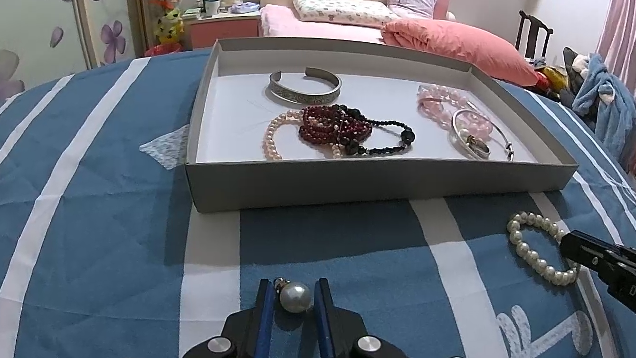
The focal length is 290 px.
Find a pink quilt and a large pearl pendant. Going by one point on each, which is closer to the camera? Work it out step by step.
Pink quilt: at (280, 21), depth ~ 141.0 cm
Large pearl pendant: at (295, 297), depth ~ 11.7 cm
Comparison: 11.7 < 141.0
Answer: large pearl pendant
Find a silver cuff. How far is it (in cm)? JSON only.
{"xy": [282, 91], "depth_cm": 23.2}
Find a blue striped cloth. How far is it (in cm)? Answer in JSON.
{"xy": [90, 259], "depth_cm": 12.9}
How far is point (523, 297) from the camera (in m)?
0.13
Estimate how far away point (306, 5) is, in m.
1.43
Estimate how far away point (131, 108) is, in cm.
22.7
